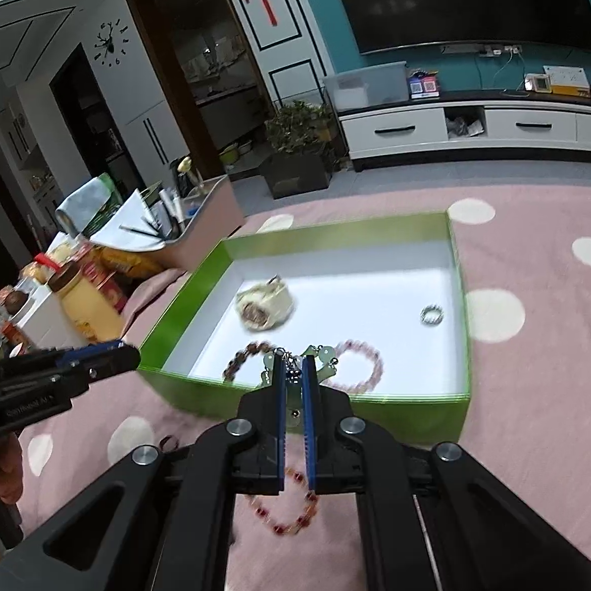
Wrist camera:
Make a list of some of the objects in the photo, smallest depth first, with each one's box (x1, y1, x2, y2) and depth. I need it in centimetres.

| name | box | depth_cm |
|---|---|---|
| red beaded bracelet | [247, 467, 319, 536] | 18.4 |
| silver ring | [420, 305, 444, 326] | 27.7 |
| pink beaded bracelet | [323, 339, 383, 394] | 27.8 |
| dark brown beaded bracelet | [223, 341, 275, 382] | 31.5 |
| green white box | [139, 212, 471, 444] | 32.9 |
| yellow plastic bottle | [48, 262, 123, 343] | 39.7 |
| potted green plant | [261, 100, 333, 199] | 169.8 |

